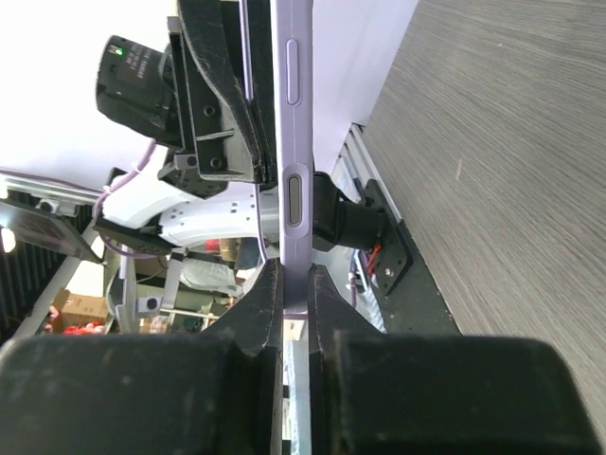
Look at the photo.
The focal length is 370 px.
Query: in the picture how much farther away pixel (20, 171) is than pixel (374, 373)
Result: 0.717 meters.
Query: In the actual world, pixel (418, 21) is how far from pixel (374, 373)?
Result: 0.631 meters.
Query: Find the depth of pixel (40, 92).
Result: 0.656 meters.
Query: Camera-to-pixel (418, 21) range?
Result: 0.551 meters.
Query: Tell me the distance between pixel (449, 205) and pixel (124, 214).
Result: 0.394 meters.
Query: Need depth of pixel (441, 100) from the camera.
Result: 0.445 meters.
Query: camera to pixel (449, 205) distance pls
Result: 0.387 meters.
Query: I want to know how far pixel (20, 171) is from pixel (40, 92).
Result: 0.191 meters.
